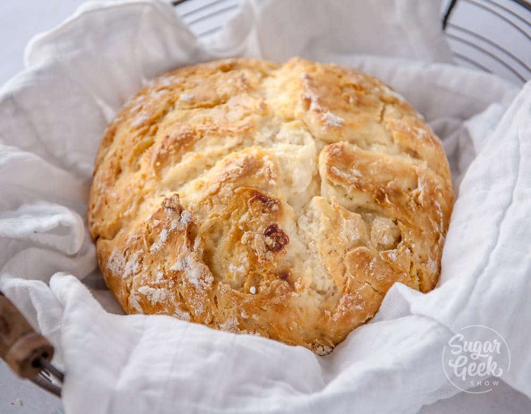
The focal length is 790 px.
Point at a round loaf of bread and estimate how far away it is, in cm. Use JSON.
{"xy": [268, 199], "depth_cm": 41.2}
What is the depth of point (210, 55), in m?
0.55
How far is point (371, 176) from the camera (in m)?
0.43
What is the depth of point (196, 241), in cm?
41.0
